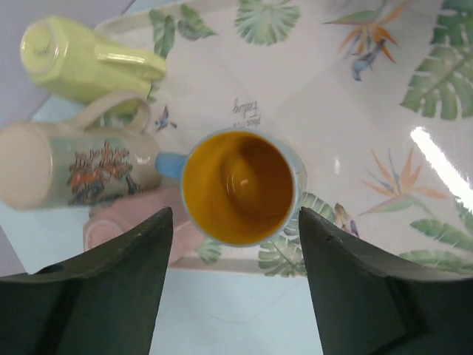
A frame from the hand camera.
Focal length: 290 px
### In a left-right flipped copy of this image, is the mug handle at (87,116) to the right or left of the gripper?
right

### Someone directly behind the camera, looking where it looks, wants to face the flowered tray at (363,83). Should they turn left or right?
right

